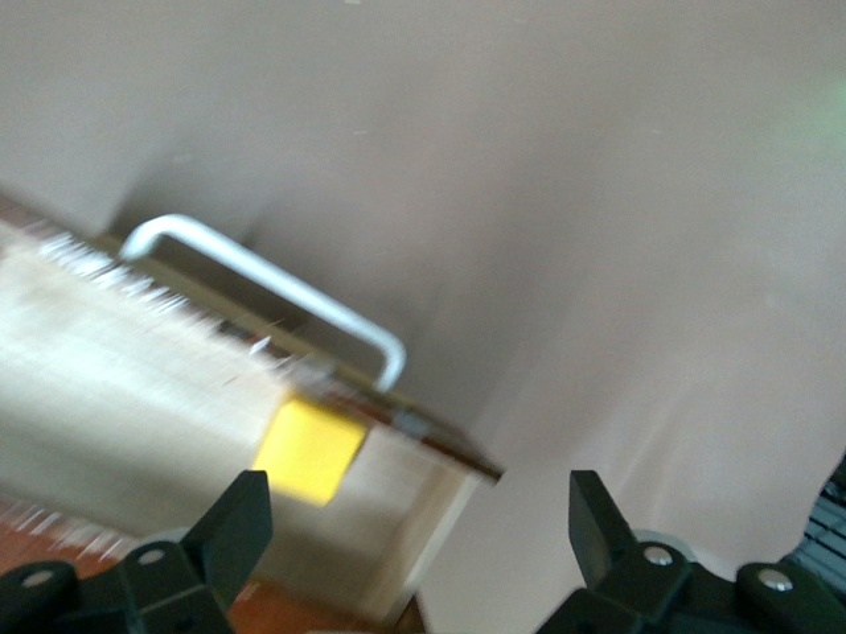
If this image loads line by line from the top down, which of the handle or the yellow block @ (307, 452) appears on screen first?
Options: the yellow block | the handle
the handle
Reading the photo left to right like a line of English text, do you come to the handle before or after the photo's centre?
Options: before | after
before
